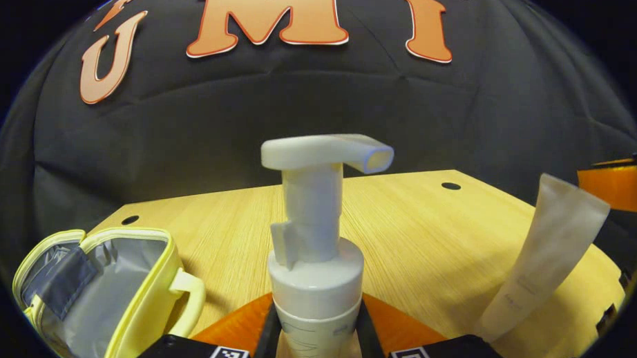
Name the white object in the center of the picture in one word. Bottle
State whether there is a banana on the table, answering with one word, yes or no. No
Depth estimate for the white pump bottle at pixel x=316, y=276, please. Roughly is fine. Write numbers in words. nine centimetres
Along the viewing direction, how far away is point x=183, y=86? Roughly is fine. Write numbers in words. forty-two centimetres
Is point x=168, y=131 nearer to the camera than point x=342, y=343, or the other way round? point x=342, y=343
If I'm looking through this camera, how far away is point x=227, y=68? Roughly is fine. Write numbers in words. forty-two centimetres
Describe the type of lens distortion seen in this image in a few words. Wide-angle fisheye distortion
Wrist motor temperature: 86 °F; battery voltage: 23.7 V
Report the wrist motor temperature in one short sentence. The wrist motor temperature is 86 °F.
